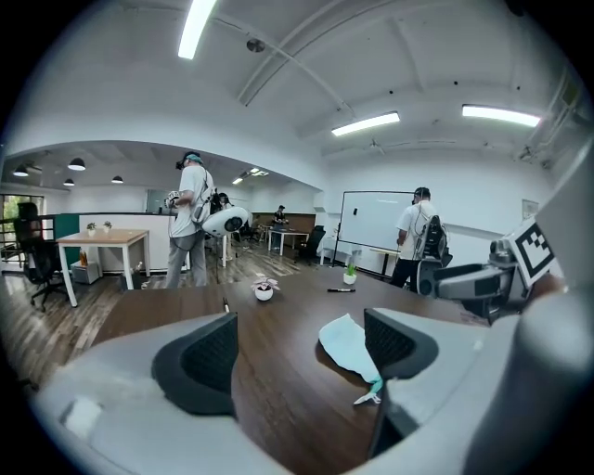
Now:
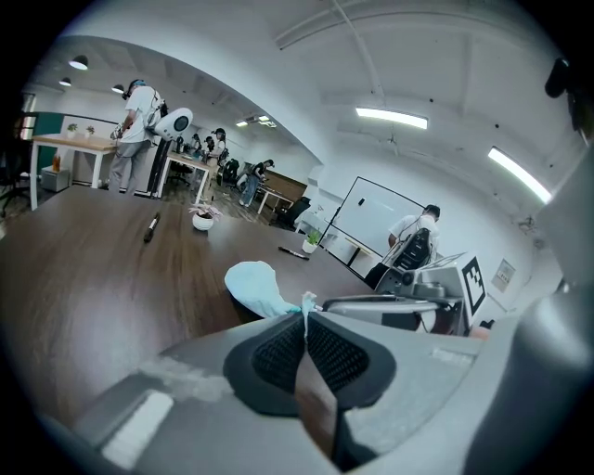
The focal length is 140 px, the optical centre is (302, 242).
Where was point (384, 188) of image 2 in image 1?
[387, 191]
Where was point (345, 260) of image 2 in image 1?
[378, 269]
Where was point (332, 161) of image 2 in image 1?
[329, 185]
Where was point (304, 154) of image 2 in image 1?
[302, 187]
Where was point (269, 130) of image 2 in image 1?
[263, 178]
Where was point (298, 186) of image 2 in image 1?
[307, 218]
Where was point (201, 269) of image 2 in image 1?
[288, 333]
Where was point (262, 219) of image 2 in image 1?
[286, 259]
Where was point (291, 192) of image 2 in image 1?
[303, 225]
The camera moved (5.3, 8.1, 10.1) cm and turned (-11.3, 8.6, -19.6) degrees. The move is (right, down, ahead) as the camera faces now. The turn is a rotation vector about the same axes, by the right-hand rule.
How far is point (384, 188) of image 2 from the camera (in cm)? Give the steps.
Same point in image 1: (387, 191)
Lens distortion: too large to triangulate
Depth by eye ≈ 177.1 cm
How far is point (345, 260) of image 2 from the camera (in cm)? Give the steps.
Same point in image 1: (378, 269)
Lens distortion: too large to triangulate
Depth by eye ≈ 312.7 cm
